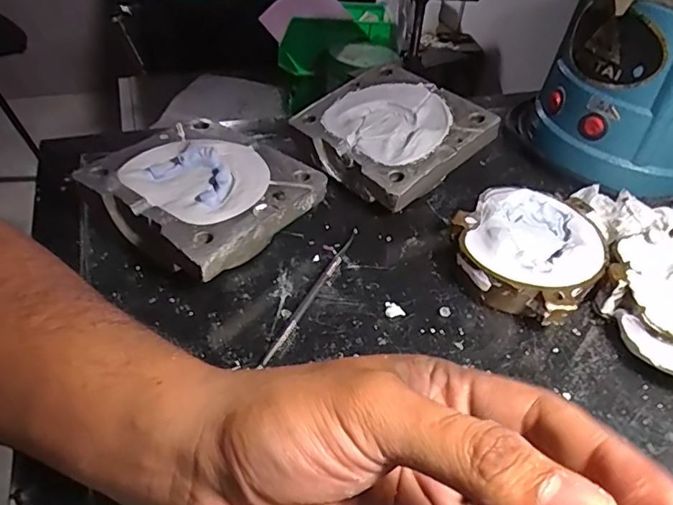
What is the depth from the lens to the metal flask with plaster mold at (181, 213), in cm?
35.6
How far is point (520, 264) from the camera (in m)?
0.330
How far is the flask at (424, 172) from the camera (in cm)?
41.6
